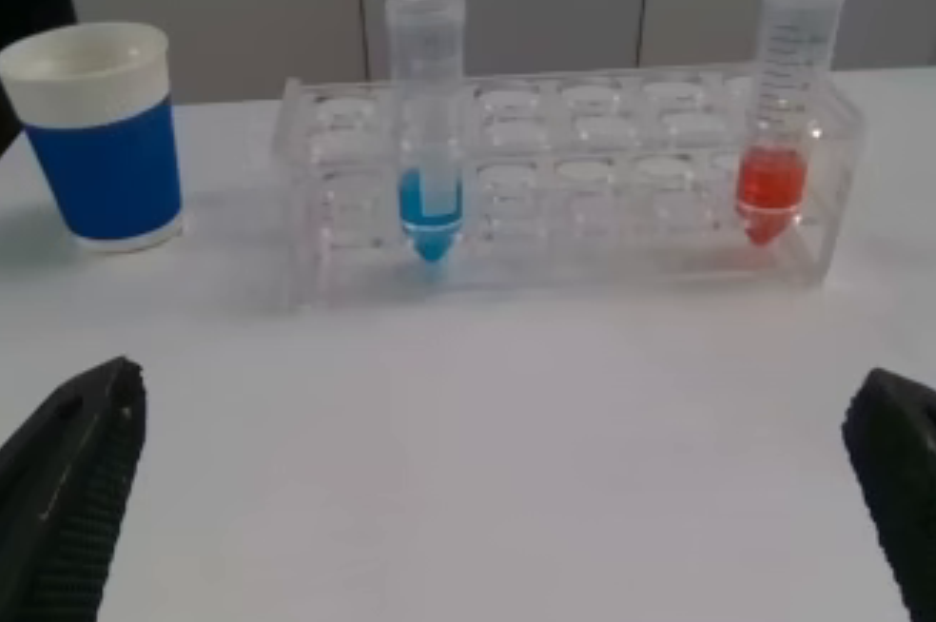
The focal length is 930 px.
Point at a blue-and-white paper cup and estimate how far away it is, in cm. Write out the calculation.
Location: (98, 169)
Opposite edges: (78, 27), (98, 249)
Size in pixels = √((98 - 78)² + (249 - 27)²) = 223 px
Physical size ≈ 10.6 cm
Depth = focal length × physical size / size in pixels = 930 × 10.6 / 223 = 44.2 cm
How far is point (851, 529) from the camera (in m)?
0.298
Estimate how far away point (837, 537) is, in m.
0.295
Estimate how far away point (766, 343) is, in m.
0.377
